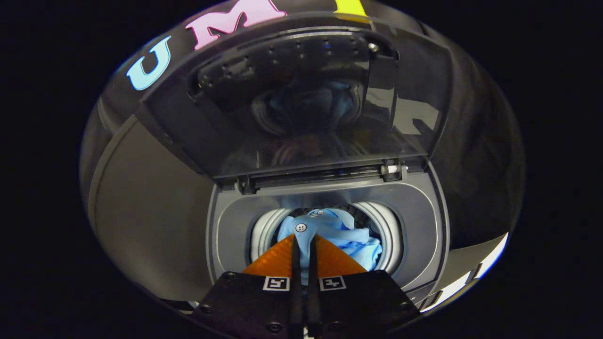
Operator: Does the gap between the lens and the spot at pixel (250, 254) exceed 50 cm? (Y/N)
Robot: N
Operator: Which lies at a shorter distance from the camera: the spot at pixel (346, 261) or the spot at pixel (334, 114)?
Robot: the spot at pixel (346, 261)
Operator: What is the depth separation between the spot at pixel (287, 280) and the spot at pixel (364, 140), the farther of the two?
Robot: 11.0 cm
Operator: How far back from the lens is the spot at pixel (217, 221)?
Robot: 23.3 cm
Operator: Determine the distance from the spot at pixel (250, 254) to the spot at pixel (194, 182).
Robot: 19.7 cm
